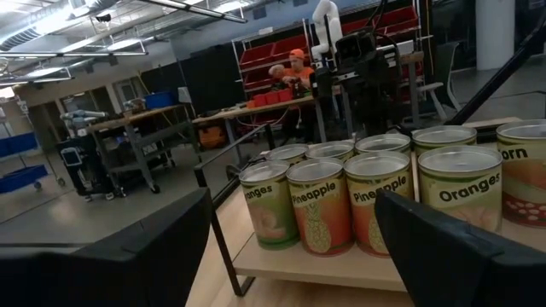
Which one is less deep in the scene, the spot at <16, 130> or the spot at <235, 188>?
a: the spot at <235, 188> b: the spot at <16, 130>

a: the spot at <235, 188>

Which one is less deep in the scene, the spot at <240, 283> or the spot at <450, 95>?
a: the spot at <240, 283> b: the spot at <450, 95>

a: the spot at <240, 283>

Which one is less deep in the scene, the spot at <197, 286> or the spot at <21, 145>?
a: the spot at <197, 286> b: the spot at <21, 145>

a: the spot at <197, 286>

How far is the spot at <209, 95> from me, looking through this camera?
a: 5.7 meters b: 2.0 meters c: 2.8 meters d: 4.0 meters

d: 4.0 meters

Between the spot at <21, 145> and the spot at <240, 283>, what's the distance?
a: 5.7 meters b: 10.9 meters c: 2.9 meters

a: 5.7 meters

